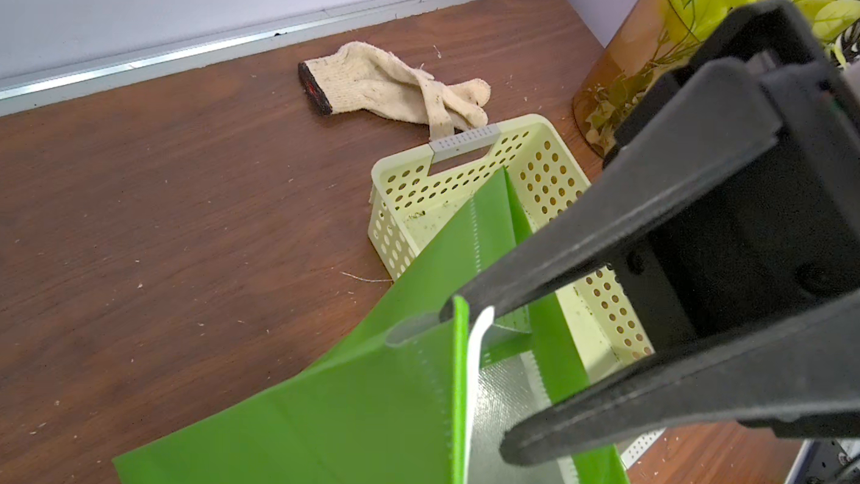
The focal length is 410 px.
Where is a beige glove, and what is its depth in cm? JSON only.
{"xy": [360, 78], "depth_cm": 45.2}
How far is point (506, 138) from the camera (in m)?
0.413
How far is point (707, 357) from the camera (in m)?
0.089
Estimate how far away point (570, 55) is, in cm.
62.8
